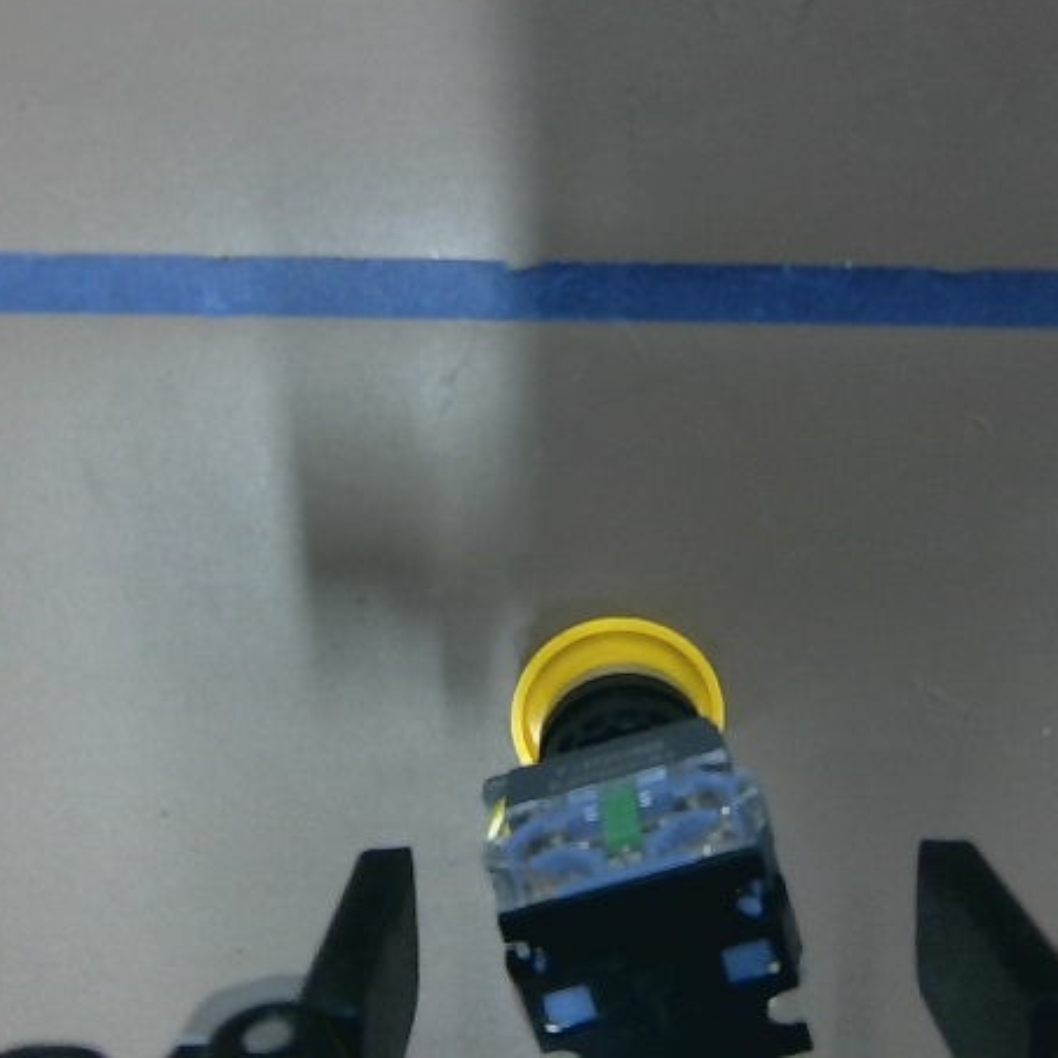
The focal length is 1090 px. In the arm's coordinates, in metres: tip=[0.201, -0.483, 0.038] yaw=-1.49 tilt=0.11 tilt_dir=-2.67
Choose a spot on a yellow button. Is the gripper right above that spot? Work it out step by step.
Yellow button: pixel (618, 824)
Going straight down, the gripper lands at: (660, 889)
Gap right in the picture: about -0.007 m
Gap up in the picture: about 0.020 m
Picture right, in the arm's axes = (cos(yaw), sin(yaw)) = (cos(-1.49), sin(-1.49)) = (0.081, -0.997)
Picture up, in the arm's axes = (-sin(yaw), cos(yaw)) = (0.997, 0.081)
Move = gap right * picture right + gap up * picture up = -0.007 * (0.081, -0.997) + 0.020 * (0.997, 0.081) = (0.019, 0.009) m
New position = tip + move = (0.201, -0.483) + (0.019, 0.009) = (0.220, -0.474) m
Length of the move = sqrt(0.019^2 + 0.009^2) = 0.021 m
Lined up (within 0.02 m)? 0.021 >= 0.02, so no
